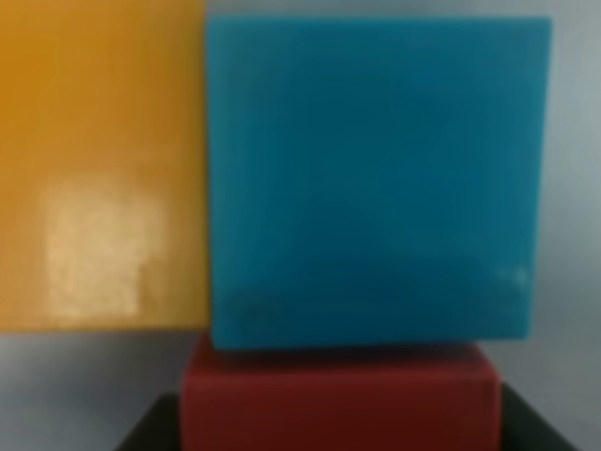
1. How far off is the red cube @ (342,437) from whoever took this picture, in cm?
~11.3 centimetres
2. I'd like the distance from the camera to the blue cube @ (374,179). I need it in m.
~0.105 metres
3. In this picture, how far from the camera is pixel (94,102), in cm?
~10.4 centimetres
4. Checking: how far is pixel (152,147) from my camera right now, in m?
~0.105 metres
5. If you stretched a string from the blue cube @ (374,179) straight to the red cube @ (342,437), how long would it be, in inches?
~1.5 inches
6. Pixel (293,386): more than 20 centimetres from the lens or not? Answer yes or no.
No
